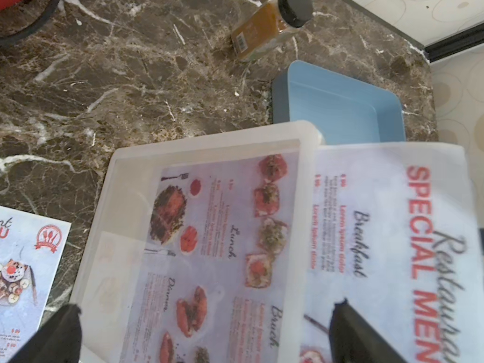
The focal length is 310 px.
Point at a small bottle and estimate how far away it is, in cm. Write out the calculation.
Pixel: (283, 13)
Edge pixels: (258, 8), (283, 39)
Size in pixels = √((283 − 258)² + (39 − 8)²) = 40 px
Real size ≈ 4.6 cm
Depth = focal length × real size / size in pixels = 310 × 4.6 / 40 = 35.6 cm
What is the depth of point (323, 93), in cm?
50.7
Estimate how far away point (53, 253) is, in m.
0.283
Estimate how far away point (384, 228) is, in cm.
14.1
